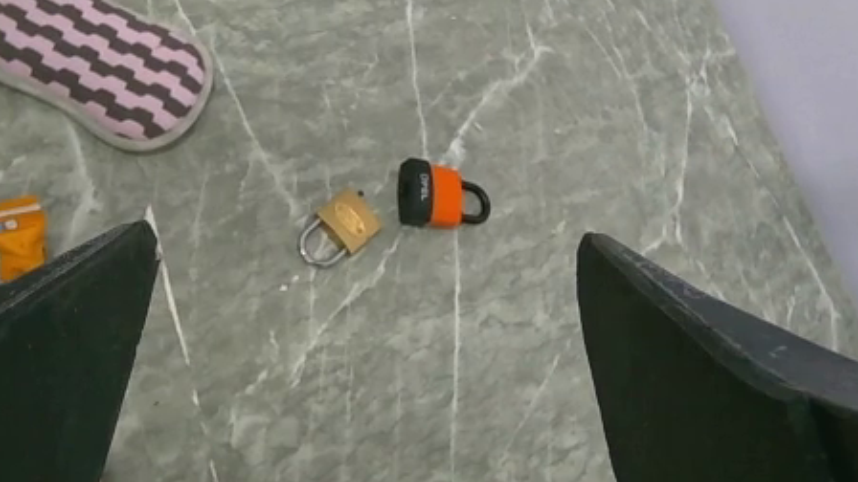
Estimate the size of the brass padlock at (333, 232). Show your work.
True size: about 5.5 cm
Edges: (303, 255), (369, 206)
Apparent size = sqrt((369 - 303)^2 + (255 - 206)^2) = 82 px
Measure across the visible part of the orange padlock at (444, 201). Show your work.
True size: about 4.2 cm
Edges: (444, 167), (444, 226)
Apparent size = 226 - 167 = 59 px
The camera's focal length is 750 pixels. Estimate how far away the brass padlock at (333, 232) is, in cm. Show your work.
Depth = focal length * true size / apparent size = 750 * 5.5 / 82 = 50.3 cm
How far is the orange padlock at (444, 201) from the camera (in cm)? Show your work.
Depth = focal length * true size / apparent size = 750 * 4.2 / 59 = 53.4 cm
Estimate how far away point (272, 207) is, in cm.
49.7
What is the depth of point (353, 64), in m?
0.57
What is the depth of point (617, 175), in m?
0.64
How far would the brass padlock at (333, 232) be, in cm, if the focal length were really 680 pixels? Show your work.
Depth = focal length * true size / apparent size = 680 * 5.5 / 82 = 45.6 cm
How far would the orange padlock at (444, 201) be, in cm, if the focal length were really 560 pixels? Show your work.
Depth = focal length * true size / apparent size = 560 * 4.2 / 59 = 39.9 cm
